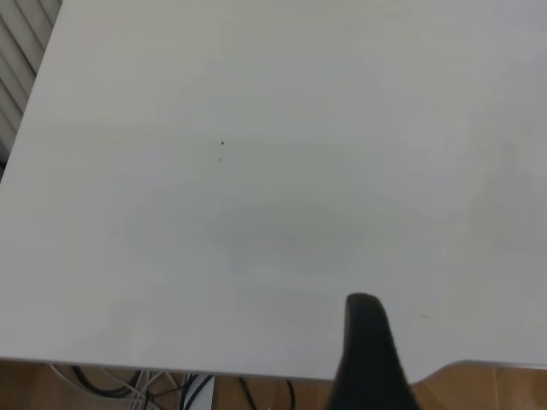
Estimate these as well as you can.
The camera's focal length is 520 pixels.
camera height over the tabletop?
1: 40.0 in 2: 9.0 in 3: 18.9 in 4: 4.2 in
3
